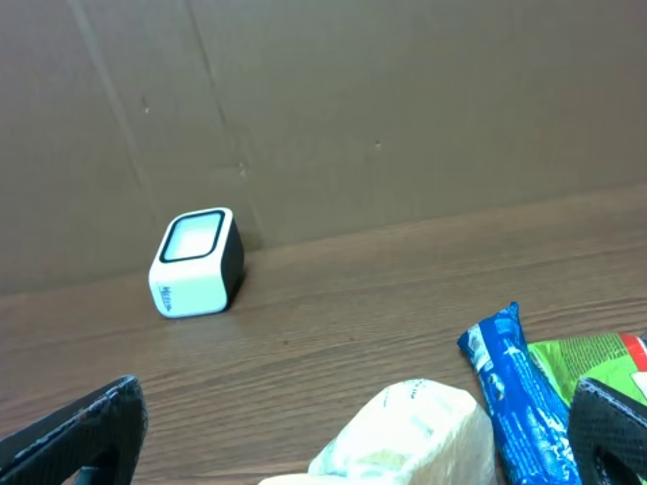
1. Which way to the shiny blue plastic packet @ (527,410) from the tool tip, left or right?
right
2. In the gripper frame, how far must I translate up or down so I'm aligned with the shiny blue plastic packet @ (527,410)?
down: 5.1 inches
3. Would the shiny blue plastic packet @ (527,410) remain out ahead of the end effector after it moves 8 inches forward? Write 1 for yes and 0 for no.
0
